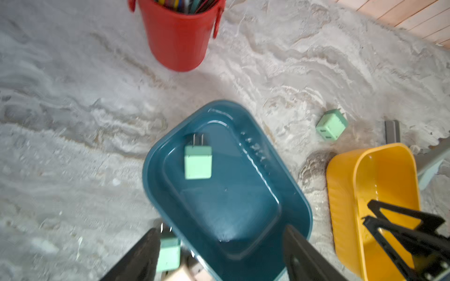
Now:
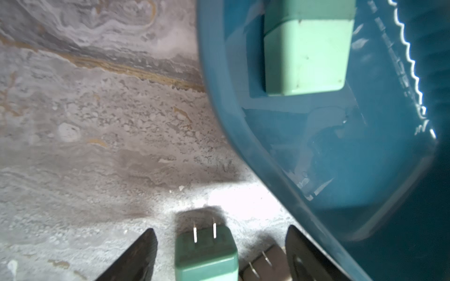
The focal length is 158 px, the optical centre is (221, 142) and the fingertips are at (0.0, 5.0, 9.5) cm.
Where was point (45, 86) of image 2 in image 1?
[112, 165]
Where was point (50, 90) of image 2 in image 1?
[113, 166]
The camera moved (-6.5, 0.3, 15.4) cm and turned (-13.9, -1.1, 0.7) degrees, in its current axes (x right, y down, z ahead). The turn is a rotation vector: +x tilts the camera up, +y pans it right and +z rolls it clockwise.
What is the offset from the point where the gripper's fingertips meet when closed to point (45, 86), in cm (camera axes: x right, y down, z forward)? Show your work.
Same point in image 1: (112, 165)
Lens distortion: small
Corrected for the turn = (112, 165) rotated by (13.9, 1.1, -0.7) degrees = (117, 128)
Shift in x = 117 − 45 = 72 px
Pixels from centre = 117 − 221 = -104 px
Depth = (focal length × move right − pixels from centre × move ahead) ÷ shift = (158 × (-6.5) − (-104) × 15.4) ÷ 72 = (-1027 − (-1601.6)) ÷ 72 = 574.6 ÷ 72 = 8.0 cm
Right of the camera = (x − centre x) × depth ÷ focal length = (45 − 221) × 8.0 ÷ 158 = -8.9 cm
Down from the camera = (y − centre y) × depth ÷ focal length = (86 − 142) × 8.0 ÷ 158 = -2.8 cm
From the fingertips = (right, down, depth) − fingertips = (-8.9, -2.8, 8.0) − (0.0, 5.0, 9.5) = (-8.9, -7.8, -1.5) cm
Between the fingers? no
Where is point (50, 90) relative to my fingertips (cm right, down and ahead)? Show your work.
Same point in image 1: (113, 166)
Lens distortion: small
Corrected for the turn = (113, 166) rotated by (13.9, 1.1, -0.7) degrees = (118, 129)
Shift in x = 118 − 50 = 68 px
Pixels from centre = 118 − 221 = -103 px
Depth = (focal length × move right − pixels from centre × move ahead) ÷ shift = (158 × (-6.5) − (-103) × 15.4) ÷ 68 = (-1027 − (-1586.2)) ÷ 68 = 559.2 ÷ 68 = 8.2 cm
Right of the camera = (x − centre x) × depth ÷ focal length = (50 − 221) × 8.2 ÷ 158 = -8.9 cm
Down from the camera = (y − centre y) × depth ÷ focal length = (90 − 142) × 8.2 ÷ 158 = -2.7 cm
From the fingertips = (right, down, depth) − fingertips = (-8.9, -2.7, 8.2) − (0.0, 5.0, 9.5) = (-8.9, -7.7, -1.3) cm
Between the fingers? no
